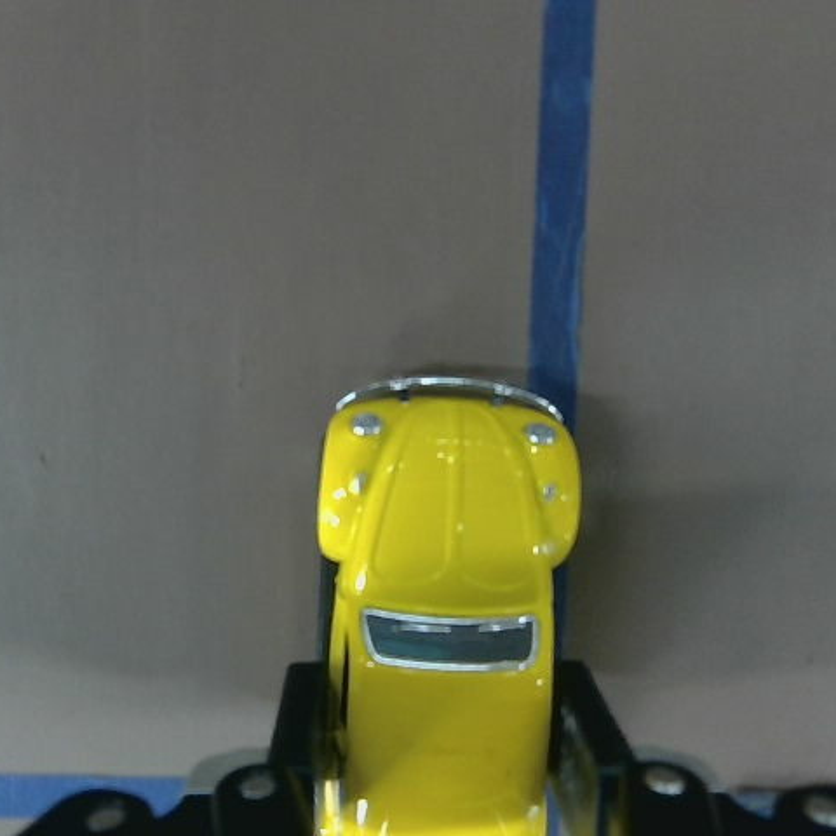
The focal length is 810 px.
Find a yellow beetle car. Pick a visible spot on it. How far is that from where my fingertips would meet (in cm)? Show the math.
Where the fingertips would meet: at (434, 710), depth ≈ 16.0 cm
Yellow beetle car: at (450, 474), depth ≈ 14.3 cm
Ahead = object depth − fingertip depth = 14.3 − 16.0 = -1.7 cm
Right of the fingertips ≈ 0.1 cm
Down from the fingertips ≈ -4.8 cm
Straight-line distance = √(ahead² + right² + down²) = √((-1.7)² + 0.1² + (-4.8)²) = 5.1 cm
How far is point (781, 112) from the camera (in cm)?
15.6
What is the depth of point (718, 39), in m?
0.154
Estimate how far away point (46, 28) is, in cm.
15.2
